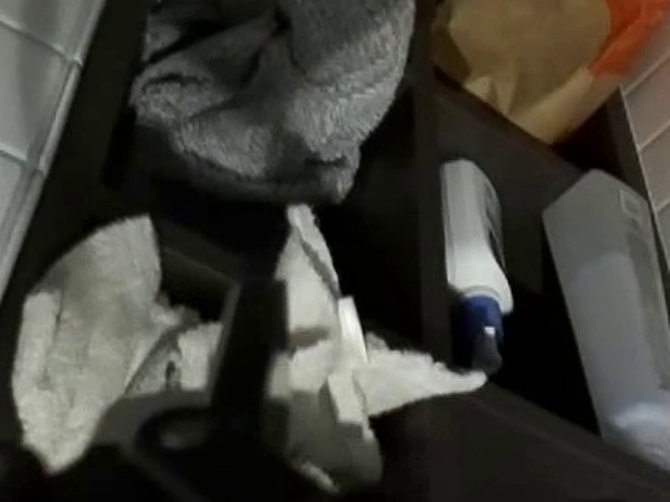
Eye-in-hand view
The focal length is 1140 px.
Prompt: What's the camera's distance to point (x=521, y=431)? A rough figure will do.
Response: 0.57 meters

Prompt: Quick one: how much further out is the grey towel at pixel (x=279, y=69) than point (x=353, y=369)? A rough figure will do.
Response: 0.14 meters

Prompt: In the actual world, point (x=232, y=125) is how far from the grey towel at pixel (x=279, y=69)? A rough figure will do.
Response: 0.04 meters

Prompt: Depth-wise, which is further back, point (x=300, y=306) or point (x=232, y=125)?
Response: point (x=232, y=125)

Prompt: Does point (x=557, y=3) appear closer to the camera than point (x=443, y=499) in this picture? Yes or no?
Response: no

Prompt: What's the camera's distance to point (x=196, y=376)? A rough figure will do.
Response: 0.47 meters

